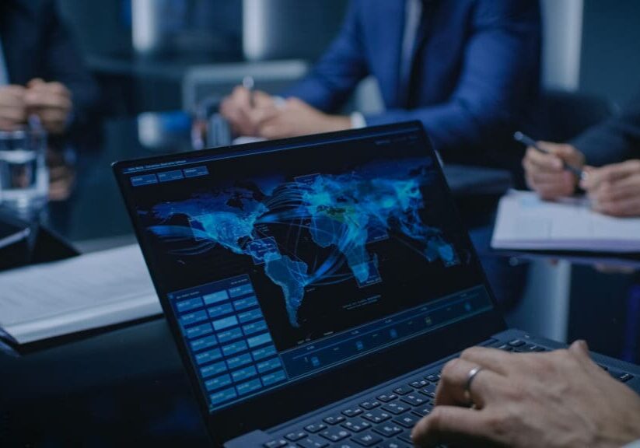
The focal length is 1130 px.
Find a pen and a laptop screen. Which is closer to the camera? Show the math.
Pen: at (543, 151), depth: about 166.3 cm
Laptop screen: at (304, 257), depth: about 101.4 cm
Compare the depths: 101.4 < 166.3
Closer to the camera: laptop screen
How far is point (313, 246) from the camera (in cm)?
102.2
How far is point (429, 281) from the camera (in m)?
1.076
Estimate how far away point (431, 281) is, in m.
1.077
